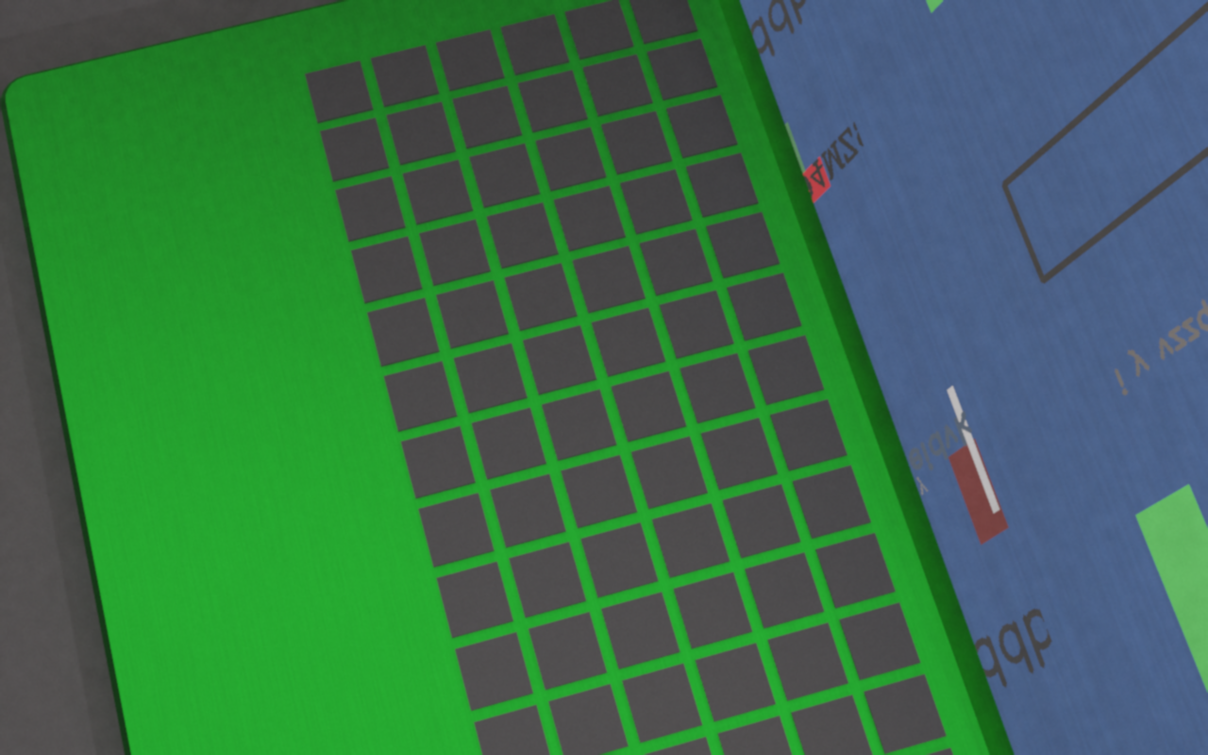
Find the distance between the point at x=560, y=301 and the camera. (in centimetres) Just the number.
49.5
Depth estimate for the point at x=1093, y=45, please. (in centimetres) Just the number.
40.6
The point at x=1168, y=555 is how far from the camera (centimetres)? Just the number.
39.8
